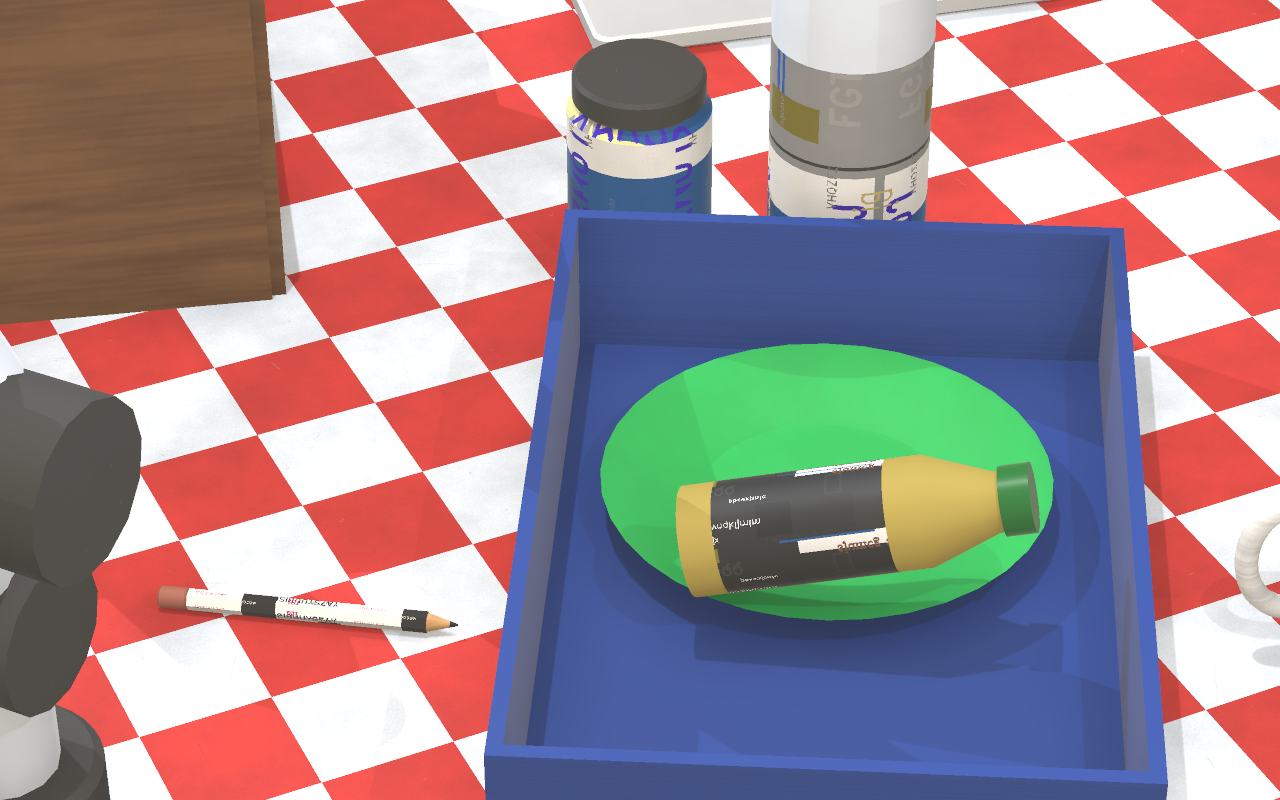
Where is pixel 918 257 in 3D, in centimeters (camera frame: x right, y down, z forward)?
(13.0, -6.6, 166.2)

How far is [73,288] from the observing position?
1.717m

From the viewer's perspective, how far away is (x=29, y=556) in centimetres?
111.0

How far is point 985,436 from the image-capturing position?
5.319 feet

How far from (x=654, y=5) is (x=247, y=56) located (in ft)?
1.143

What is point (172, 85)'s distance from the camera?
1.660m

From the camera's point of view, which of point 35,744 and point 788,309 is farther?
point 788,309

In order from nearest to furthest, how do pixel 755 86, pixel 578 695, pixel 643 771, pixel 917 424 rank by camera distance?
pixel 643 771 → pixel 578 695 → pixel 917 424 → pixel 755 86

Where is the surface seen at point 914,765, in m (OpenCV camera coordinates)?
(0.105, 0.139, 1.357)

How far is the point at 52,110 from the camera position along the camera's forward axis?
1.658 meters

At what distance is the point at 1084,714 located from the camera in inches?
58.60

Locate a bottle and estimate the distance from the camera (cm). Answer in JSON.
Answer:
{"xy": [845, 521], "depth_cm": 147.6}

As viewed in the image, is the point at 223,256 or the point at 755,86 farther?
the point at 755,86

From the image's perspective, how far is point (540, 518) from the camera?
1.507m

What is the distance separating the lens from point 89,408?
111.5 cm

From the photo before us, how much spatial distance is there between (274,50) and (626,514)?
473 millimetres

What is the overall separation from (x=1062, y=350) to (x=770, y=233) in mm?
152

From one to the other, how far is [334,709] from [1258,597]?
0.392 meters
